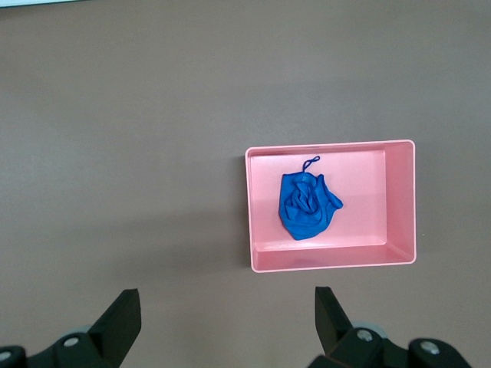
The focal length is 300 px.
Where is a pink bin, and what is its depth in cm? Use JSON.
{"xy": [399, 200], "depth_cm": 61.1}
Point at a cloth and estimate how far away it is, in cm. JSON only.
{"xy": [308, 205], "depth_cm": 62.5}
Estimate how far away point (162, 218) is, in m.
0.664
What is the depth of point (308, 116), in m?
0.648
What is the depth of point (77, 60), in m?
0.637
